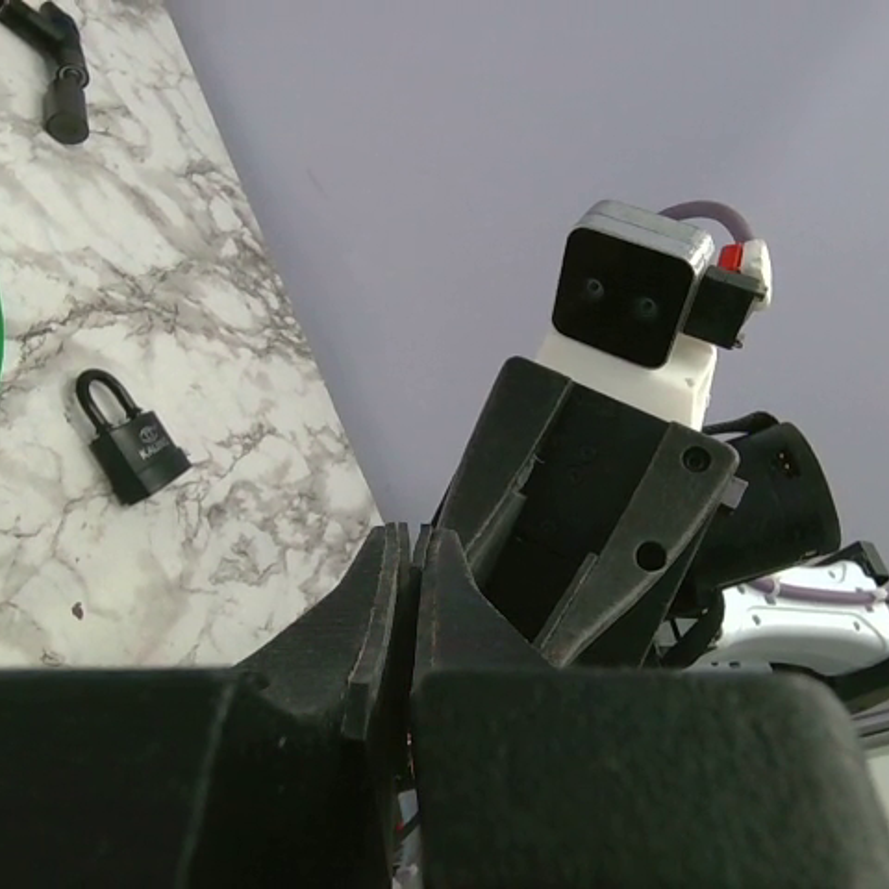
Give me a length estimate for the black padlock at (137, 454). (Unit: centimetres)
8.7 centimetres.
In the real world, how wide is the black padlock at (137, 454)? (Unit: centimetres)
4.3 centimetres.
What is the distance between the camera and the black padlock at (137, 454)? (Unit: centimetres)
46.0 centimetres.
